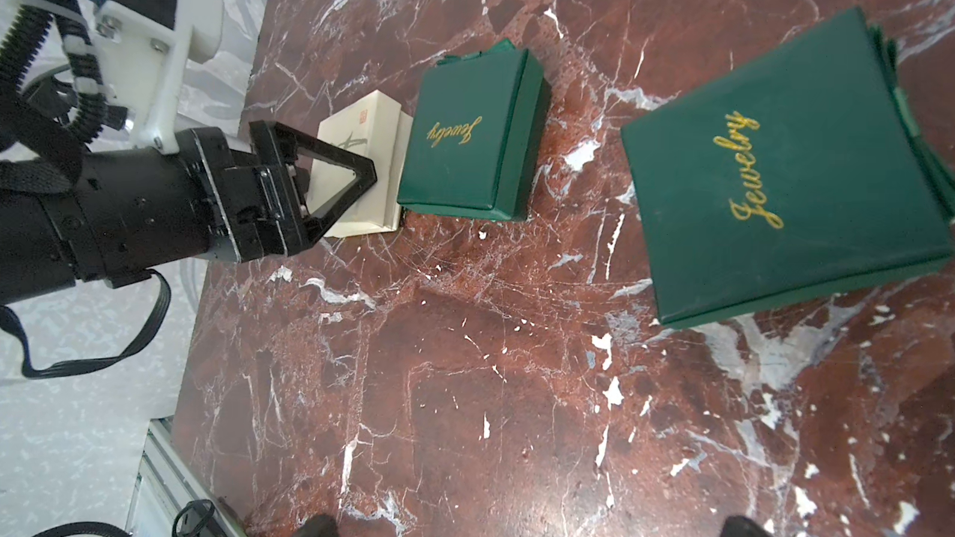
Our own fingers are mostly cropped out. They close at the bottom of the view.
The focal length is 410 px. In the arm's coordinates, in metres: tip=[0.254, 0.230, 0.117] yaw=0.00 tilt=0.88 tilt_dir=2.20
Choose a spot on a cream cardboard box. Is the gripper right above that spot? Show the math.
Cream cardboard box: at (369, 127)
Where the gripper would land: (670, 467)
Error right in the picture ≈ -0.178 m
Error up in the picture ≈ 0.200 m
Picture right, in the arm's axes = (cos(yaw), sin(yaw)) = (cos(0.00), sin(0.00)) = (1.000, 0.000)
Picture up, in the arm's axes = (-sin(yaw), cos(yaw)) = (0.000, 1.000)
Move = error right × picture right + error up × picture up = -0.178 × (1.000, 0.000) + 0.200 × (0.000, 1.000) = (-0.178, 0.200) m
Goal = tip + move = (0.254, 0.230) + (-0.178, 0.200) = (0.076, 0.430) m
Distance to move = √((-0.178)² + 0.200²) = 0.268 m
Lined up (within 0.02 m)? 0.268 ≥ 0.02, so no
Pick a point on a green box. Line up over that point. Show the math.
Green box: at (485, 95)
Where the gripper would land: (670, 467)
Error right in the picture ≈ -0.078 m
Error up in the picture ≈ 0.185 m
Picture right, in the arm's axes = (cos(yaw), sin(yaw)) = (cos(0.00), sin(0.00)) = (1.000, 0.000)
Picture up, in the arm's axes = (-sin(yaw), cos(yaw)) = (0.000, 1.000)
Move = error right × picture right + error up × picture up = -0.078 × (1.000, 0.000) + 0.185 × (0.000, 1.000) = (-0.078, 0.185) m
Goal = tip + move = (0.254, 0.230) + (-0.078, 0.185) = (0.176, 0.415) m
Distance to move = √((-0.078)² + 0.185²) = 0.201 m
Lined up already (within 0.02 m)? 0.201 ≥ 0.02, so no
